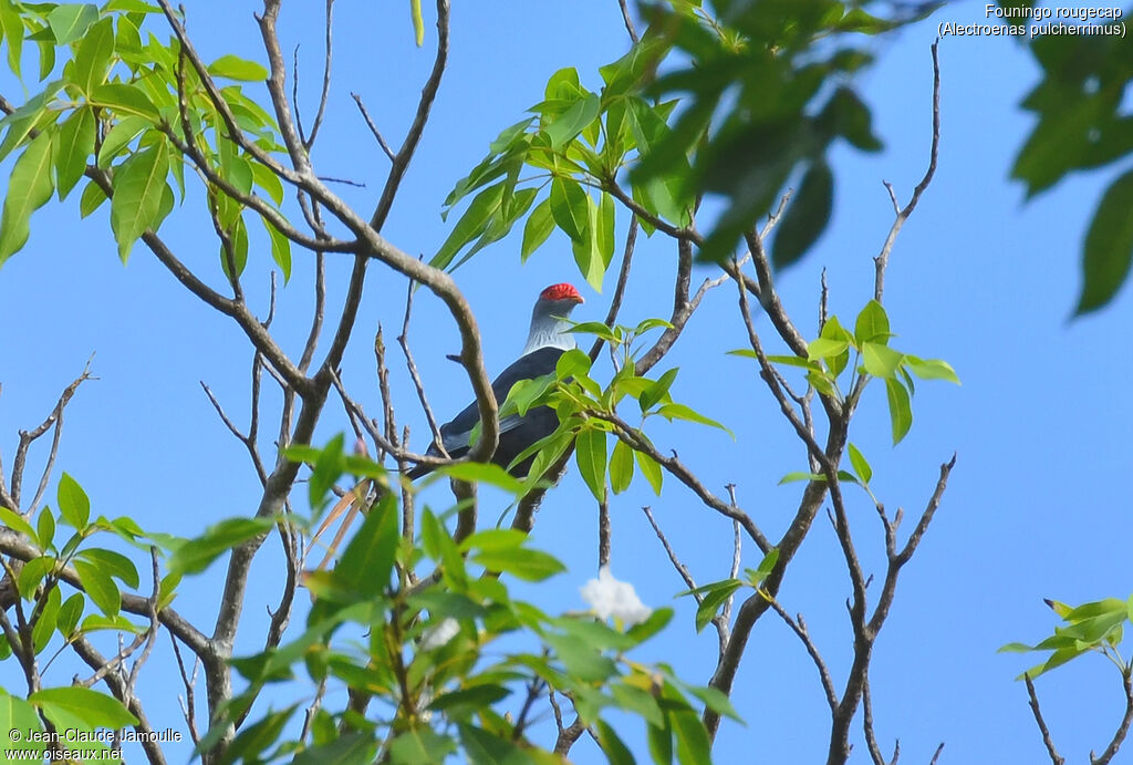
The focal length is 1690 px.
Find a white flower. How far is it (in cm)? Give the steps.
Position in the image: (614, 599)
Edges: (586, 581), (647, 618)
Apparent span = √((647 - 586)² + (618 - 581)²) = 71 px
True span ≈ 5.6 cm
Distance from the camera = focal length × true span / apparent span = 1690 × 5.6 / 71 = 133.3 cm
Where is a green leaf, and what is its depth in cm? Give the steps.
Position in the image: (137, 196)
Edges: (120, 256), (153, 146)
Apparent span = √((153 - 120)² + (256 - 146)²) = 115 px
True span ≈ 12.7 cm
Distance from the camera = focal length × true span / apparent span = 1690 × 12.7 / 115 = 186.6 cm
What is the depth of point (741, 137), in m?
1.112
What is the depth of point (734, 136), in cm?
111.3
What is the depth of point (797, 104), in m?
1.120
